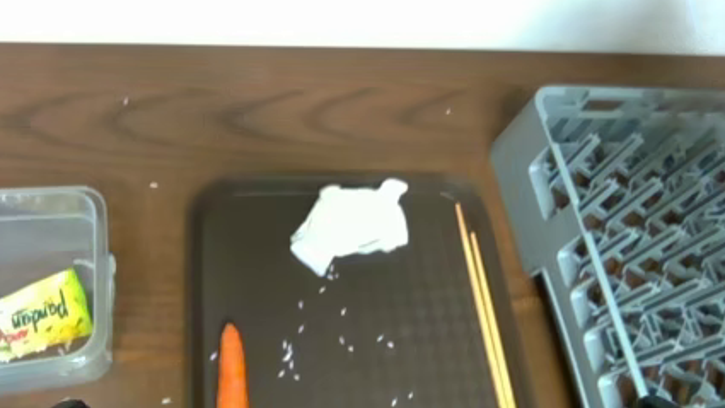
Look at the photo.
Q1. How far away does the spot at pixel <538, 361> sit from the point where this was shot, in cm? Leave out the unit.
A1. 52.2

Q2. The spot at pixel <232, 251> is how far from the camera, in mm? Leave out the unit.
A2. 508

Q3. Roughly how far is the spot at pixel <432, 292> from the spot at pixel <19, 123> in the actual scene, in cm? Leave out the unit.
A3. 42.7

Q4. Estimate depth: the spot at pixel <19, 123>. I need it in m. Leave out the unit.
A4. 0.529

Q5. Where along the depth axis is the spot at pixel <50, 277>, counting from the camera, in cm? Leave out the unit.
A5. 44.9

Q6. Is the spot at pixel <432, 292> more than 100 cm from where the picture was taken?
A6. no

